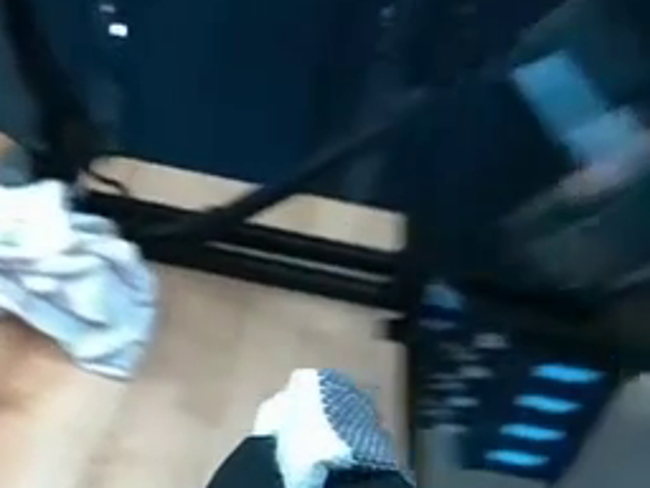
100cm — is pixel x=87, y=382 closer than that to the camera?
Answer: yes
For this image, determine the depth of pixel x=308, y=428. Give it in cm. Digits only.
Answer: 9.9
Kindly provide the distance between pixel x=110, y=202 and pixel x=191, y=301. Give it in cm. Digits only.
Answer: 15.7
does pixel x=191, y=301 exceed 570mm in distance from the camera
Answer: yes
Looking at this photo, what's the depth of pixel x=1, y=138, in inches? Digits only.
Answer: 36.7
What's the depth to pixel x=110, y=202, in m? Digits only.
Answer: 0.847
